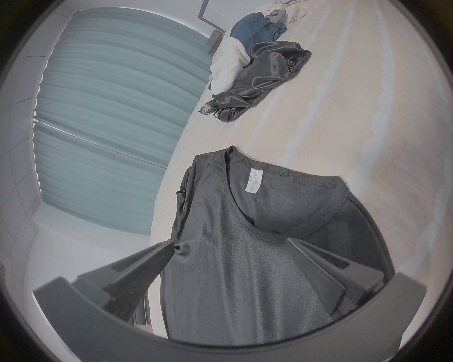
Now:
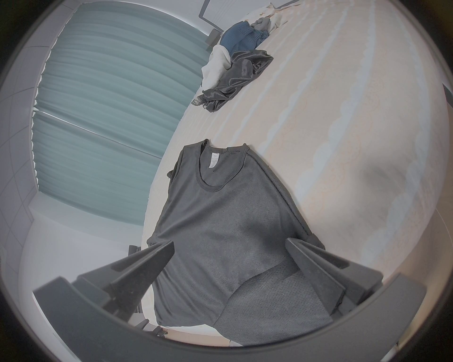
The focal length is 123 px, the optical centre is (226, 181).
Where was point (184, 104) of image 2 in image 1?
[187, 111]
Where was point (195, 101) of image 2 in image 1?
[203, 109]
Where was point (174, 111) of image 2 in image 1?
[178, 118]
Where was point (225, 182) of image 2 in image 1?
[269, 250]
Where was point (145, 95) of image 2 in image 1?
[146, 103]
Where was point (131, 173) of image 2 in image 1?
[135, 184]
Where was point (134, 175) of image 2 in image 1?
[138, 185]
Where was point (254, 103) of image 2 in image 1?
[303, 116]
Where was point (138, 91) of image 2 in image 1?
[139, 98]
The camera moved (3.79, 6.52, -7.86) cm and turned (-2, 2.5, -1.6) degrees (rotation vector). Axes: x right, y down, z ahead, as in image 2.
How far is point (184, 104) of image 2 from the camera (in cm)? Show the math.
Same point in image 1: (187, 111)
Lens distortion: too large to triangulate
Depth ≈ 133.0 cm
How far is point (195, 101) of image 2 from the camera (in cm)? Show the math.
Same point in image 1: (203, 109)
Lens distortion: too large to triangulate
Depth ≈ 35.3 cm
